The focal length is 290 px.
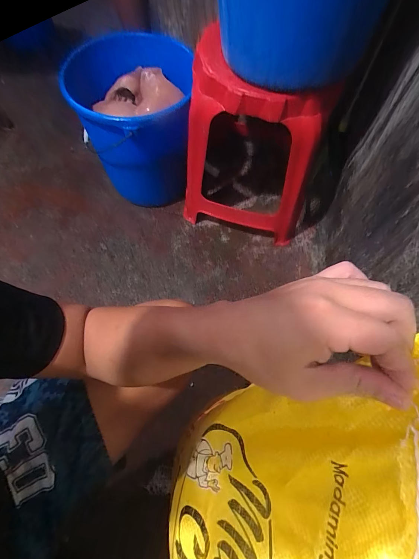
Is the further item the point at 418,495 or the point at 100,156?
the point at 100,156

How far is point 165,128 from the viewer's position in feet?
2.126

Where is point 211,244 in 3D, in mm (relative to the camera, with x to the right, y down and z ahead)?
(8, -108, 905)

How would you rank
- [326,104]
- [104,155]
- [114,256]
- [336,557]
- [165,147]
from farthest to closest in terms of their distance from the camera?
1. [114,256]
2. [104,155]
3. [165,147]
4. [326,104]
5. [336,557]

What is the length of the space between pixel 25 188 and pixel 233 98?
811mm

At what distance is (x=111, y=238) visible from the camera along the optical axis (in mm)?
930

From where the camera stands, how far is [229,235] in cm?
92.5

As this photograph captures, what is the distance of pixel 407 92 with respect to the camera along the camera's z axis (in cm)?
53.8

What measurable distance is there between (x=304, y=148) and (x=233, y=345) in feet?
1.961

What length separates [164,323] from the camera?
0.259m

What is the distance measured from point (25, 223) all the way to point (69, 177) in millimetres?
214

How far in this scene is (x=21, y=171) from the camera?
103.8 cm

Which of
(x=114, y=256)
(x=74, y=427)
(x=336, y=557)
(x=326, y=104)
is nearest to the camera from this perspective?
(x=336, y=557)

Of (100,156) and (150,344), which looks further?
(100,156)

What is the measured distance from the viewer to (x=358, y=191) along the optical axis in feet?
2.187

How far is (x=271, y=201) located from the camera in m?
1.007

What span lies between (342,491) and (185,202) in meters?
0.838

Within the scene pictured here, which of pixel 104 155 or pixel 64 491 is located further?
pixel 104 155

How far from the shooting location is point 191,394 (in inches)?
28.94

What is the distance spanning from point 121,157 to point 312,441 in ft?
2.426

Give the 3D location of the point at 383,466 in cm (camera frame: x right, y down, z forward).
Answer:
(11.4, 12.3, 19.1)

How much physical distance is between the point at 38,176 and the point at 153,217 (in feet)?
1.497

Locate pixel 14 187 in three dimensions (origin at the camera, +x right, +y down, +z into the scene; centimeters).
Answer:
(-67.6, -32.0, 101.1)
